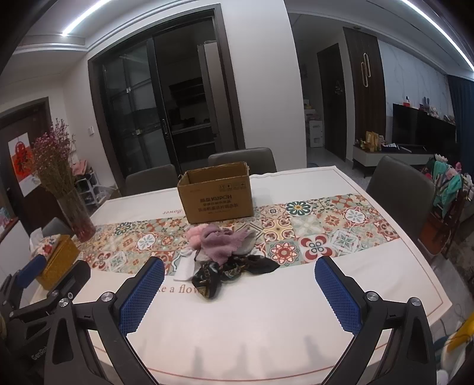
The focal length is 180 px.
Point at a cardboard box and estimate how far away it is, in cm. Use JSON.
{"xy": [216, 193], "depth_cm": 56.6}
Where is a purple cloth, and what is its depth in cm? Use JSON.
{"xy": [219, 243], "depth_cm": 44.7}
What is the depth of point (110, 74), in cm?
124.2
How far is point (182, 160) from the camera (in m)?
3.66
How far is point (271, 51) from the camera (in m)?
1.16
